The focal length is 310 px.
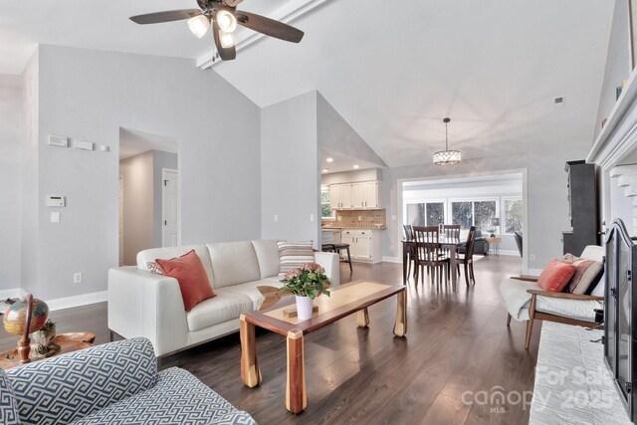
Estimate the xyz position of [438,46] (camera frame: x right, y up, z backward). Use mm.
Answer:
(1564, 2168, -4012)

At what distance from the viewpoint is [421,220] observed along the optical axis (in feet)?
35.2

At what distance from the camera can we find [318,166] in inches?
206

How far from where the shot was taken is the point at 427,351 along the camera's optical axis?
97.1 inches

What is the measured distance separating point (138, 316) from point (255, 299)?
0.89 meters

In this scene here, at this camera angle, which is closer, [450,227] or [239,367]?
[239,367]

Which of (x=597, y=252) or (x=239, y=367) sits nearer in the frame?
(x=239, y=367)

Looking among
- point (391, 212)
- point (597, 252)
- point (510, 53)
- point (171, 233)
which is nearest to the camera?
point (597, 252)

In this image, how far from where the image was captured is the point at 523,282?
2.99 metres

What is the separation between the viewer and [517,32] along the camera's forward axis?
360 cm

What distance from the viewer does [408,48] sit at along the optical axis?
13.6 feet

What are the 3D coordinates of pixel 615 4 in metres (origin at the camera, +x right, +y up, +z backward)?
(2.98, 2.09, -3.09)

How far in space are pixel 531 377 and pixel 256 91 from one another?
5503 millimetres

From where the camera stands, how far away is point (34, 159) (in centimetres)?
373

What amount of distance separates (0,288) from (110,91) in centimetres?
313

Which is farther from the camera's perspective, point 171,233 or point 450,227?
point 171,233

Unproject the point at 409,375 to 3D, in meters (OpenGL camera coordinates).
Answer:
(0.62, -1.11, -2.10)

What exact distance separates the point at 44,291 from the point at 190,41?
368cm

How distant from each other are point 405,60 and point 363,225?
446 cm

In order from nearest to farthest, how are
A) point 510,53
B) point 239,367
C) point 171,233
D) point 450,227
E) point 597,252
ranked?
point 239,367, point 597,252, point 510,53, point 450,227, point 171,233

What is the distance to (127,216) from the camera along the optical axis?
6.31m

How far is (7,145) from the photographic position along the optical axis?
4320mm

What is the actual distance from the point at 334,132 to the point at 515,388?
15.4 feet
